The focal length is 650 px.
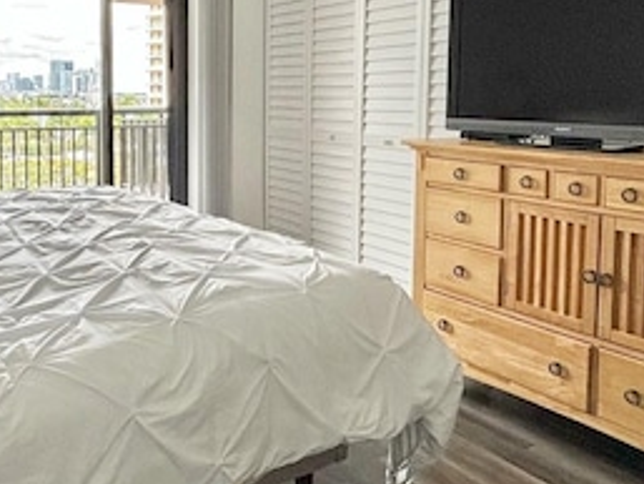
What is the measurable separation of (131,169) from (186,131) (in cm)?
51

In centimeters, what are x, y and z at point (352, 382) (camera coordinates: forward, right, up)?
(169, 5, -32)

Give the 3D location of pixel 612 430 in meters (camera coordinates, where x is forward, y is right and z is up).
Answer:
(2.50, 0.88, -0.57)

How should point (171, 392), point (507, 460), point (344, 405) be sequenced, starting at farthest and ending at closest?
1. point (507, 460)
2. point (344, 405)
3. point (171, 392)

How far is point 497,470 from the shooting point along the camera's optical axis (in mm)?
2445

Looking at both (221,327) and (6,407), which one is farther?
(221,327)

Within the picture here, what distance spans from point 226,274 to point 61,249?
0.57 m

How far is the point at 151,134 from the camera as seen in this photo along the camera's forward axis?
4524mm

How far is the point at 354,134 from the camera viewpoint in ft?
13.1

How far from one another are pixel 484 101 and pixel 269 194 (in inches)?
85.7

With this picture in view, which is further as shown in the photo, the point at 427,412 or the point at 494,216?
the point at 494,216

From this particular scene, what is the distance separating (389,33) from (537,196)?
60.7 inches

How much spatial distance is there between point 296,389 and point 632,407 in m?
1.33

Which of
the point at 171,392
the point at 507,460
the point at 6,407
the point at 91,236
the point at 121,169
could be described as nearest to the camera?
the point at 6,407

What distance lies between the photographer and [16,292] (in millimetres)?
1530

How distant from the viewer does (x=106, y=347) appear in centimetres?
128

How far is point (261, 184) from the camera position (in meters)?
4.77

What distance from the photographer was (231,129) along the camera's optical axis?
14.8 ft

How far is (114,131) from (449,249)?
2.45 metres

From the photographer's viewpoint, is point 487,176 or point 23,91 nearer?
point 487,176

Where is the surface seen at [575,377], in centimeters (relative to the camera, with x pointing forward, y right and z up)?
(256, 80, -43)

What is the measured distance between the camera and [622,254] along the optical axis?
2.40 metres

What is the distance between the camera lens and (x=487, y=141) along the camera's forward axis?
2821mm
